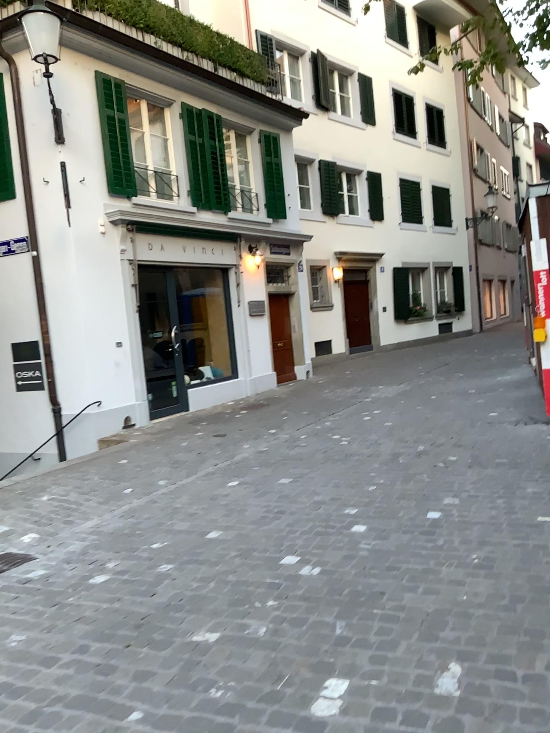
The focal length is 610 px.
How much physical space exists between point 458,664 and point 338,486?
2603mm

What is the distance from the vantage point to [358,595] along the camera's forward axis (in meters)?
2.97

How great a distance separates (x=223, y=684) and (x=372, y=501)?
228 cm

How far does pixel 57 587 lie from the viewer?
3.55 metres

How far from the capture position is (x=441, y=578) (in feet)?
10.0

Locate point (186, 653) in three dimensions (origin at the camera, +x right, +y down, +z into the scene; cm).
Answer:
(-37, 126, 260)

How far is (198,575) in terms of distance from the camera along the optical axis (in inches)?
137

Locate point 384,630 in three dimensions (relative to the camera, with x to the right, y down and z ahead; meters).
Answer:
(0.47, 1.16, 2.61)

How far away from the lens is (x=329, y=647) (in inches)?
99.1

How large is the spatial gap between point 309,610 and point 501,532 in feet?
4.45

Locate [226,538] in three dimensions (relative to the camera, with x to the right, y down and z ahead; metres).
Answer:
(-0.32, 1.20, 4.08)

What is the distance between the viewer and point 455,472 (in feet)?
15.8

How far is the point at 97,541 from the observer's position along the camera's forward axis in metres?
4.36

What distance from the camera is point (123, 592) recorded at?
3354 millimetres

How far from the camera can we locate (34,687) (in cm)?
248
